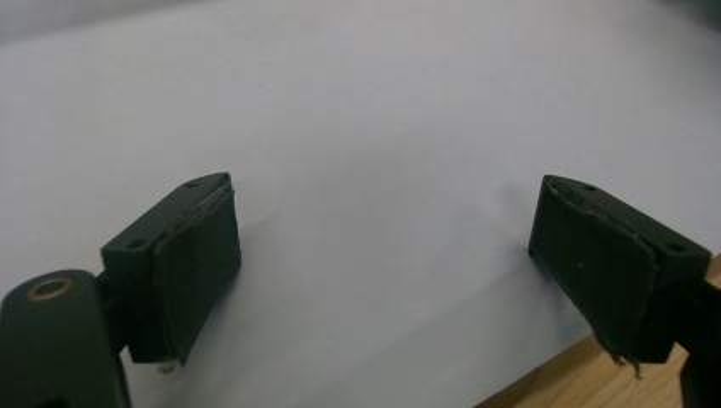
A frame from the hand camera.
please estimate depth for pixel column 255, row 70
a. 9.4 centimeters
b. 3.9 centimeters
c. 6.0 centimeters
d. 14.5 centimeters
Answer: d
depth of pixel column 315, row 182
a. 11.5 centimeters
b. 6.3 centimeters
Answer: a
Pixel column 425, row 121 is how far from the camera?
a. 1.5 centimeters
b. 6.4 centimeters
c. 12.9 centimeters
d. 3.1 centimeters
Answer: c
What distance is there between pixel column 141, row 373 and pixel column 296, row 97?
a. 17.4 centimeters
b. 9.8 centimeters
Answer: b
Pixel column 238, row 208 — depth?
a. 5.6 centimeters
b. 2.9 centimeters
c. 10.9 centimeters
Answer: c
how far away is pixel column 238, row 208 from pixel column 315, row 182
[cm]
Answer: 2.4 centimeters.
